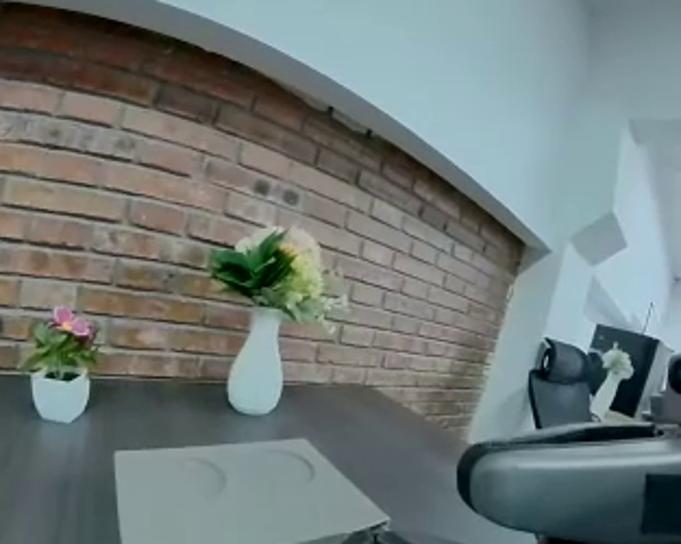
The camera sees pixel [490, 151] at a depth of 38.1 in.
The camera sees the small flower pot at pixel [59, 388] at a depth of 14.4 in.
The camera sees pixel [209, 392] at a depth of 24.4 in.
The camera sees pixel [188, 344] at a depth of 26.1 in.
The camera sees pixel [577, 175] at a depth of 48.4 in.
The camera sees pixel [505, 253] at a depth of 51.2 in.
